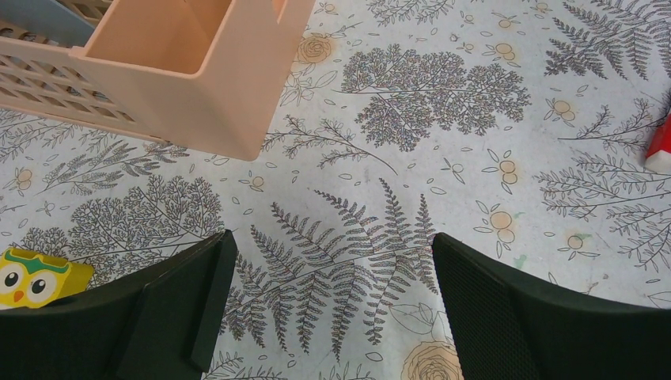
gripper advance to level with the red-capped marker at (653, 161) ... 0.065 m
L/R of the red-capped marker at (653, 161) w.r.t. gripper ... right
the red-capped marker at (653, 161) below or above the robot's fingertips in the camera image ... above
